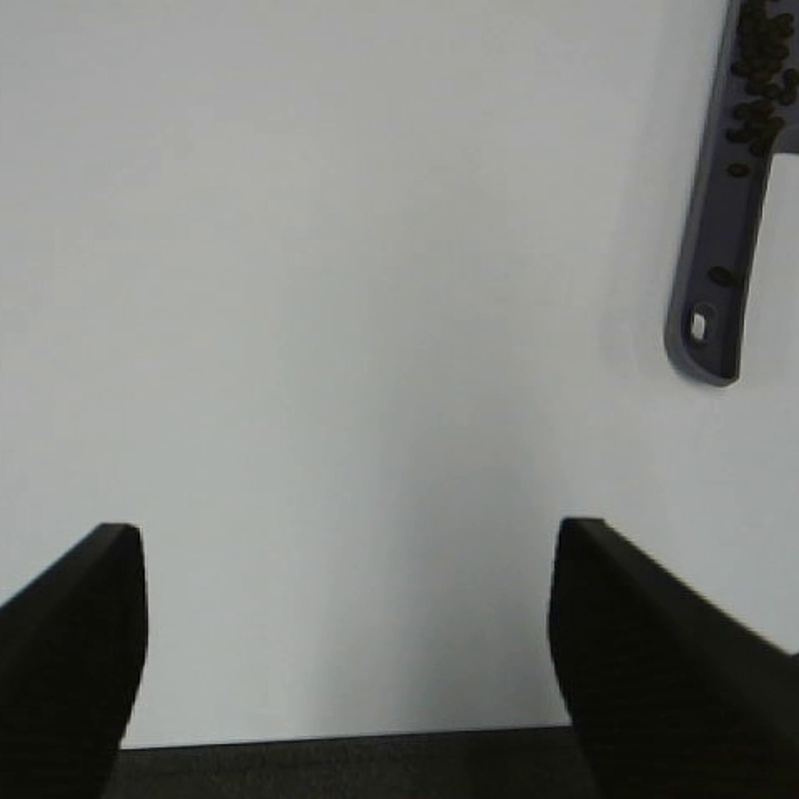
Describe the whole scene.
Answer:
A mostly bare, pale surface fills the view, with a dark strip beyond its edge along the bottom. At the upper right, partly out of frame, is a grey-purple scoop-like tray with a handle, holding small brown bean-like pieces. Dark, blurry gripper fingers reach in from the lower left and lower right corners.
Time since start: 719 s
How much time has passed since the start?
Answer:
719 s
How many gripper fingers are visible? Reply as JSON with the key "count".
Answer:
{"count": 2}
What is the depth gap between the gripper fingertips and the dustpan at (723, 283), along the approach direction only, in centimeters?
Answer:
Looks like 26.7 cm.
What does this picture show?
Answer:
A gripper's view of a pale surface with a partly visible grey-purple dustpan-like tray holding small brown bean-like pieces.
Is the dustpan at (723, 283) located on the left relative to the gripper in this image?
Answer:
Nope.
